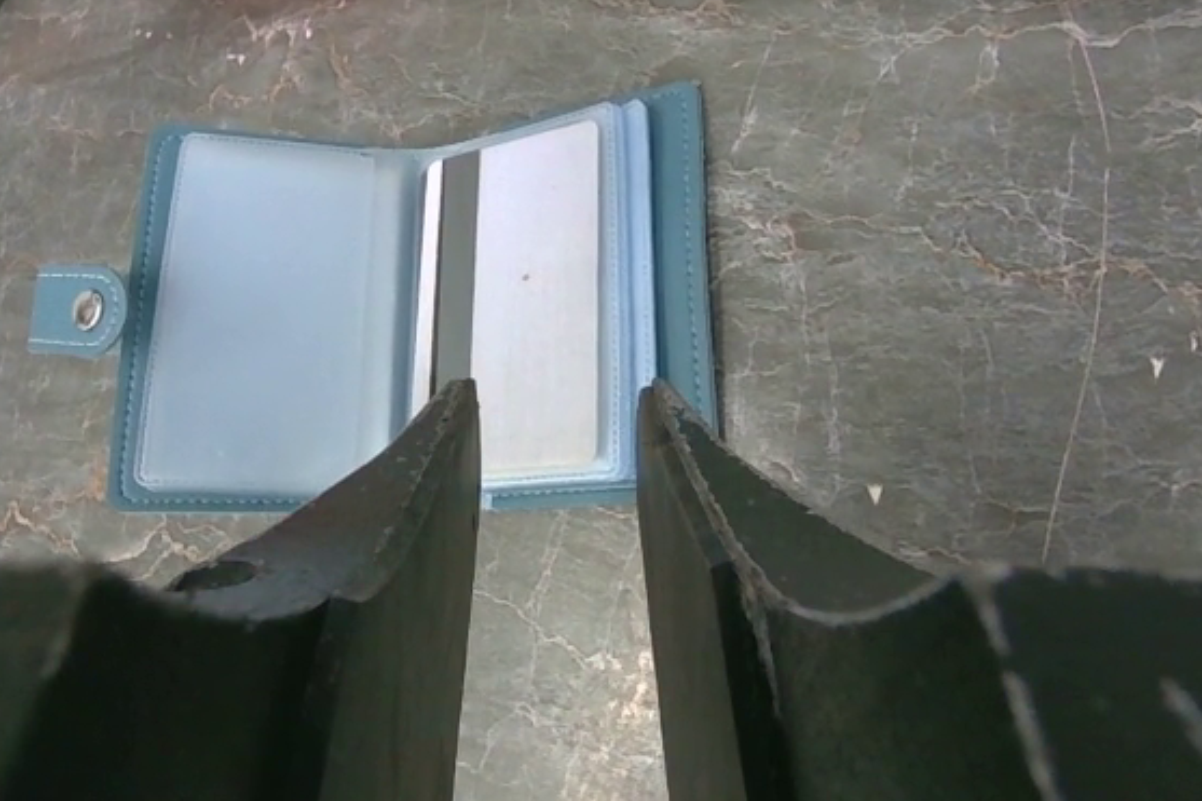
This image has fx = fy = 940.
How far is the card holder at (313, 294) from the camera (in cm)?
22.8
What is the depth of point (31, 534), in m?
0.31
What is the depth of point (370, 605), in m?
0.07
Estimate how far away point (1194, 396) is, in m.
0.17
